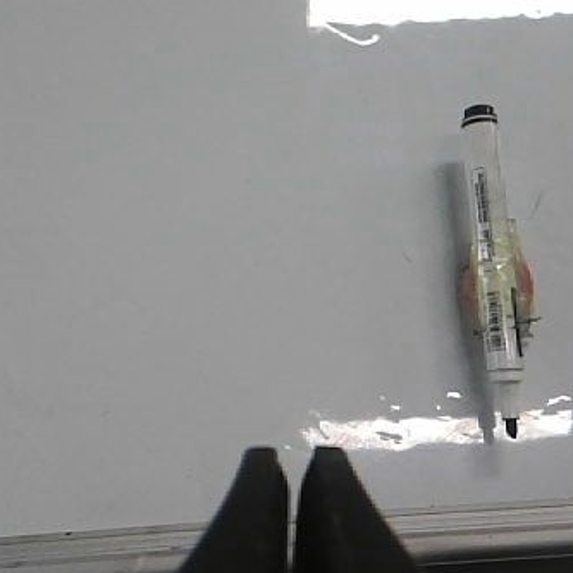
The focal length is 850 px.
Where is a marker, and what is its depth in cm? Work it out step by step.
Pixel: (496, 267)
Edges: (486, 106), (515, 435)
Span in pixels = √((515 - 486)² + (435 - 106)²) = 330 px
True span ≈ 13.5 cm
Depth = focal length · true span / span in pixels = 850 · 13.5 / 330 = 34.8 cm
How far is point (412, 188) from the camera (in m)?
0.37
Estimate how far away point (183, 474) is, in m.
0.33
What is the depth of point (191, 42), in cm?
38.9
